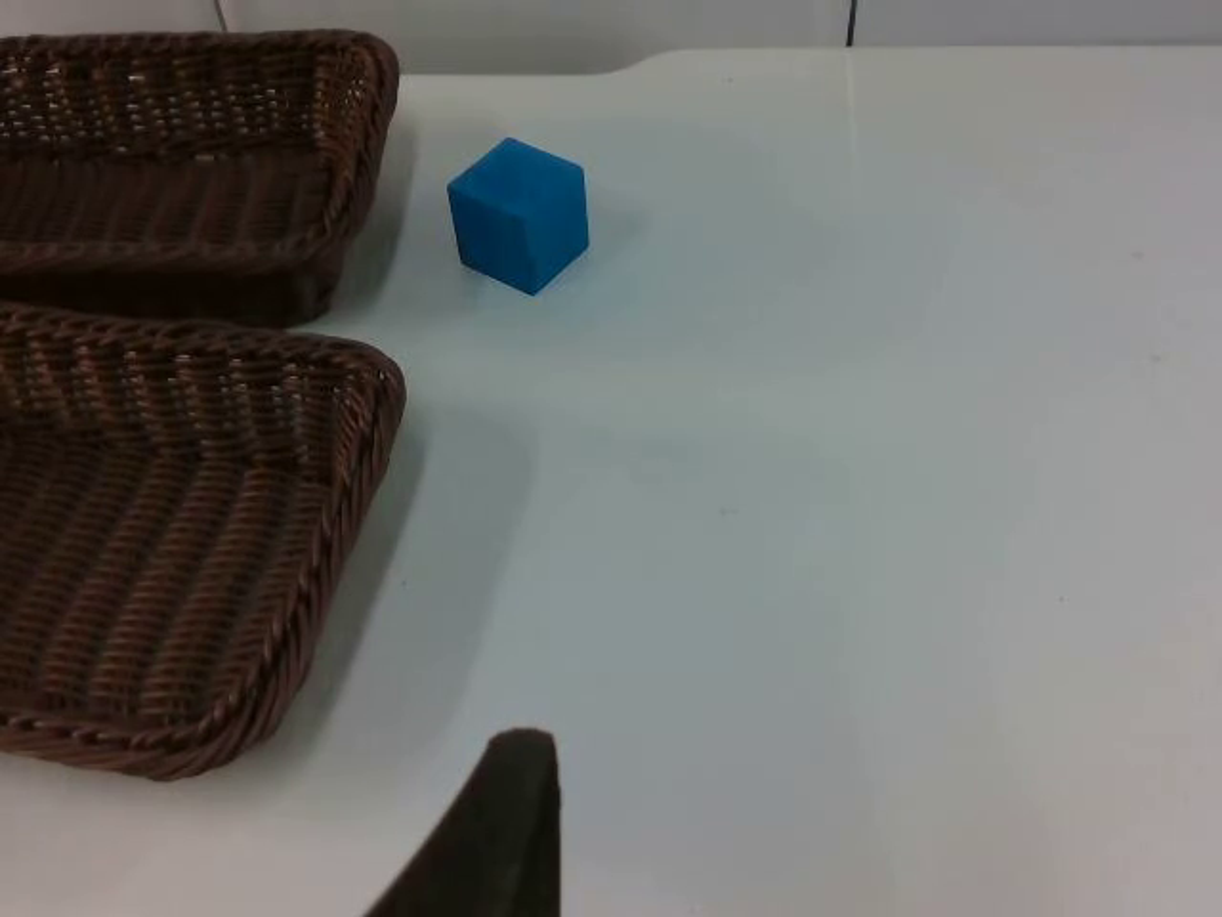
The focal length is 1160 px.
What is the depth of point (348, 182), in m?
0.548
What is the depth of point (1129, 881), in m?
0.381
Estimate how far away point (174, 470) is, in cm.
50.6
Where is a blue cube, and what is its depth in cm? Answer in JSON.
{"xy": [516, 214], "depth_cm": 55.3}
